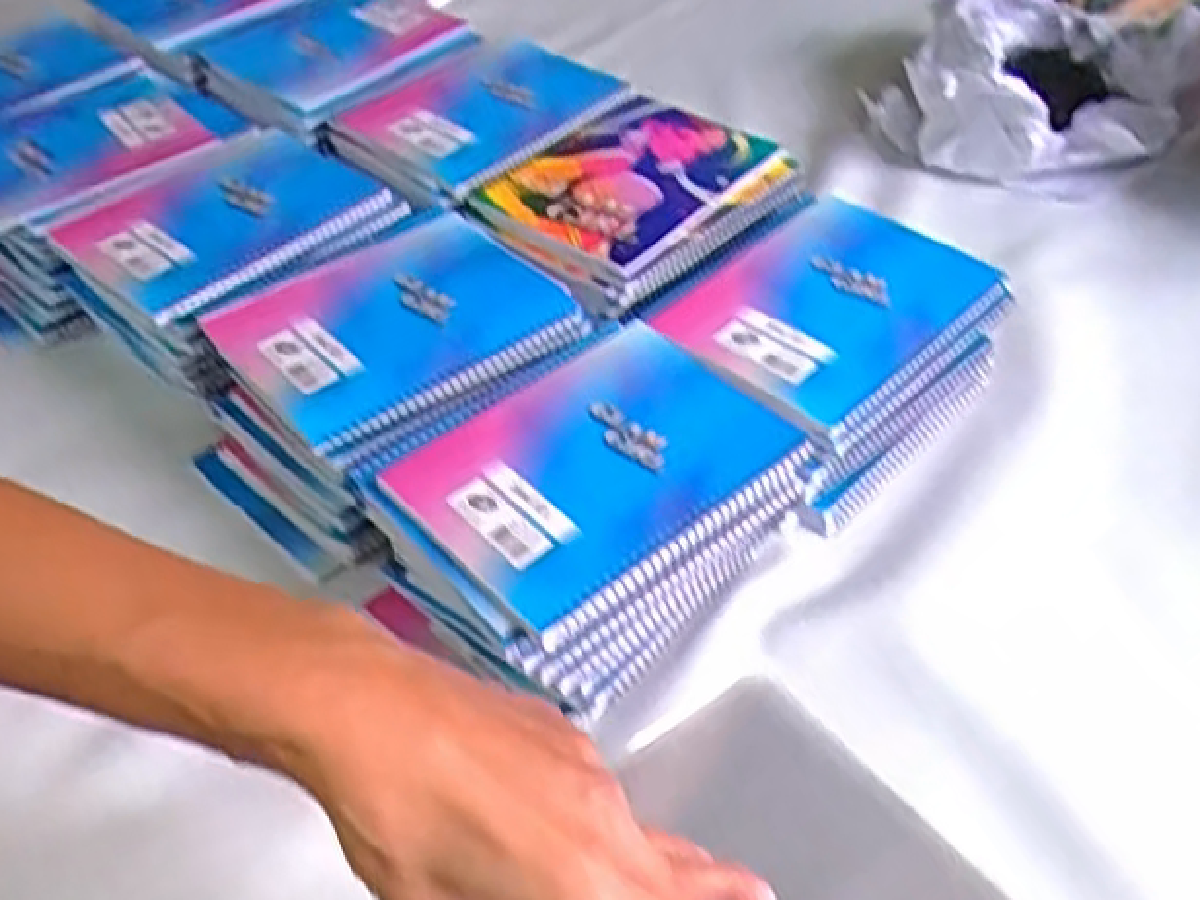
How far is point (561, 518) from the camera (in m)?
0.605
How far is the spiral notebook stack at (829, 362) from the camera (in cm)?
75.4
